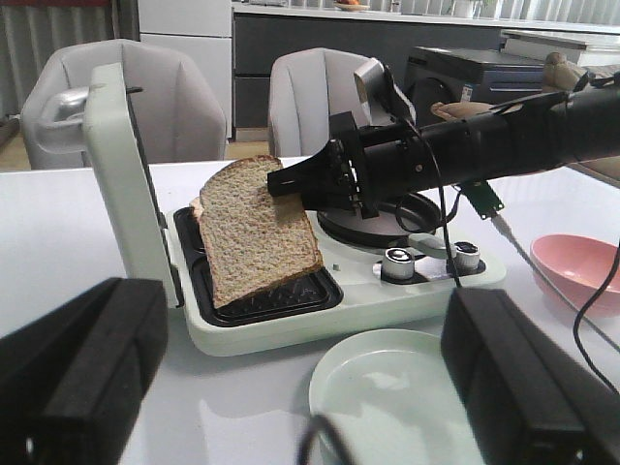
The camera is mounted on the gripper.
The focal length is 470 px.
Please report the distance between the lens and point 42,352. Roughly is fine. around 7 cm
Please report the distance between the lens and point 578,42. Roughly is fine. around 232 cm
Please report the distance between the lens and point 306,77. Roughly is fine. around 142 cm
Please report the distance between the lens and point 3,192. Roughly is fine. around 74 cm
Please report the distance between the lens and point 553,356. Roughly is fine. around 8 cm
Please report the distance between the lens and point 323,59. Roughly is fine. around 147 cm
